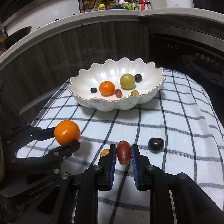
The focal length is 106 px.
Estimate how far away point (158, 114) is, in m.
0.245
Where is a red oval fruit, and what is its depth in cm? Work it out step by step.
Pixel: (123, 152)
Edges: (123, 140), (123, 165)
Span in pixels = 165 - 140 = 25 px
Real span ≈ 2.9 cm
Depth = focal length × real span / span in pixels = 106 × 2.9 / 25 = 12.3 cm
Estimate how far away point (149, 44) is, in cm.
56.9
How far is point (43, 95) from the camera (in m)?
0.511
